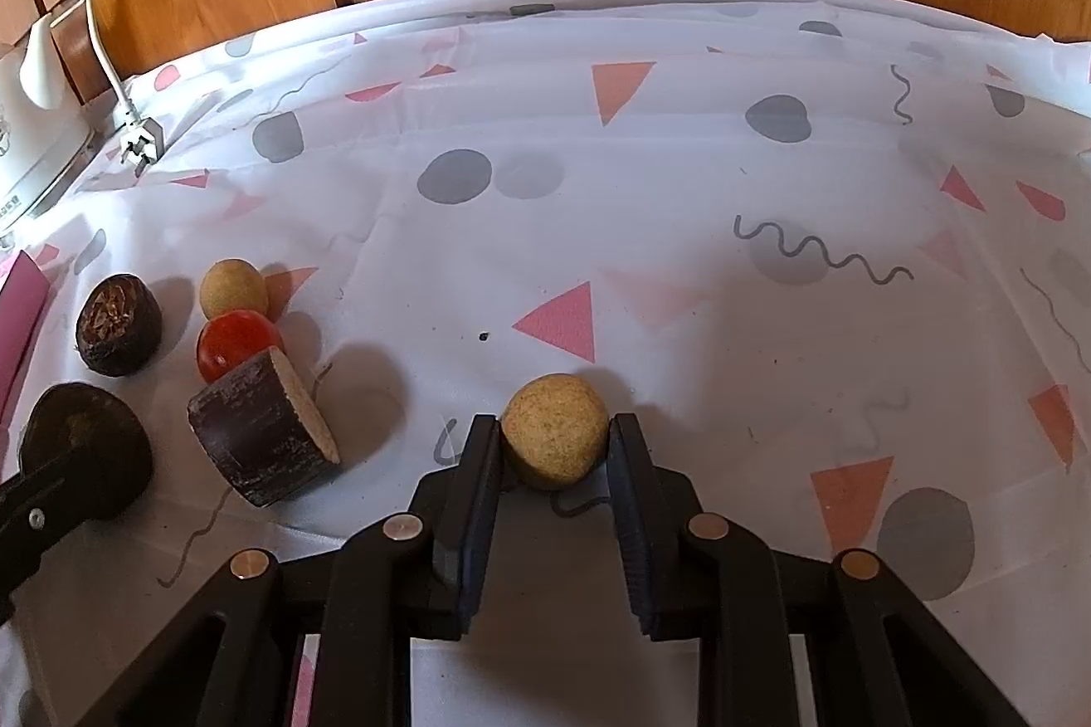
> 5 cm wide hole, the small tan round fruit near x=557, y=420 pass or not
Yes.
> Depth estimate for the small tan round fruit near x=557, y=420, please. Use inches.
4.3 in.
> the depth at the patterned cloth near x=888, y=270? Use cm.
14.8 cm.
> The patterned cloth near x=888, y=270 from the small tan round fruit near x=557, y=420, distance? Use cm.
12.6 cm.
